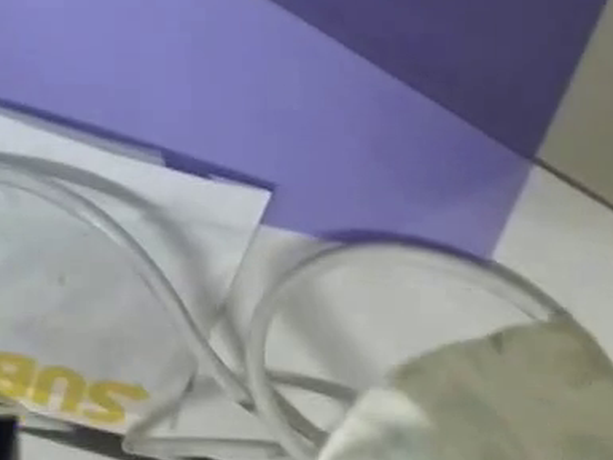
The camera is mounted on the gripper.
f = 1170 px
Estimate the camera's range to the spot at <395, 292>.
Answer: 52.6 cm
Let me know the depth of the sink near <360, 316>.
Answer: not in this picture
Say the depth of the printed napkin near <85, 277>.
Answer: 51.3 cm
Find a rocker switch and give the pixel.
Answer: no rocker switch in this image
